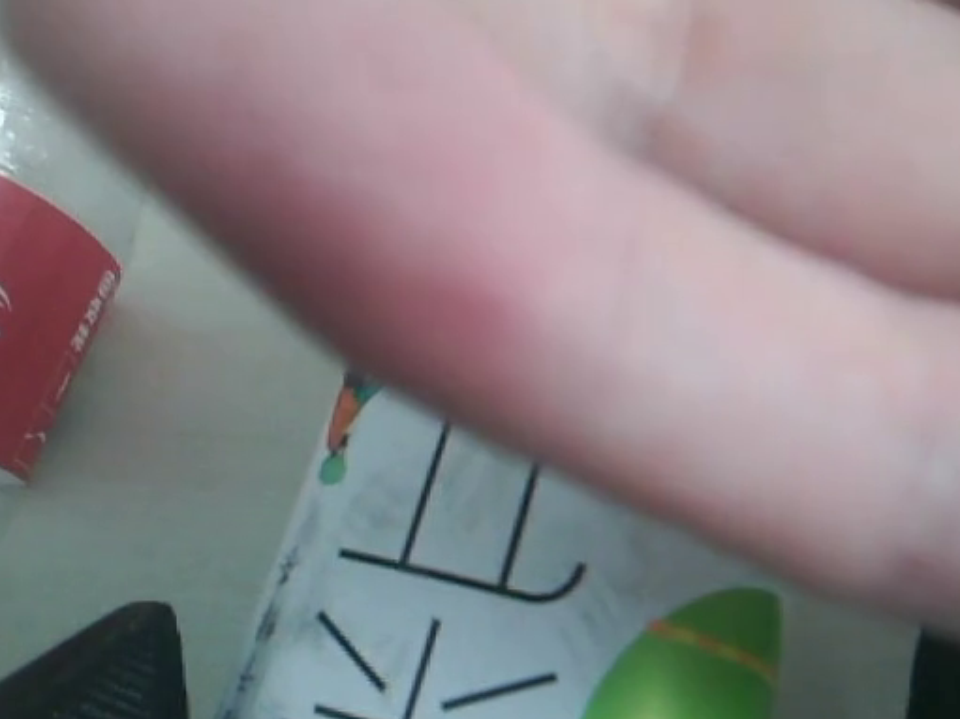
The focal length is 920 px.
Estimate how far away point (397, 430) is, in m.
0.107
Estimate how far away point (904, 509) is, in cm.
5.5
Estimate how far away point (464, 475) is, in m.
0.101
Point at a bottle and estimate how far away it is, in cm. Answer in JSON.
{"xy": [42, 207], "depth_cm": 16.7}
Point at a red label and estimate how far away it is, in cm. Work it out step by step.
Position in the image: (32, 280)
Edge pixels: (33, 194), (33, 468)
Size in the image = 468 - 194 = 274 px
Actual size ~ 5.1 cm
Distance = focal length * actual size / size in the image = 920 * 5.1 / 274 = 17.1 cm
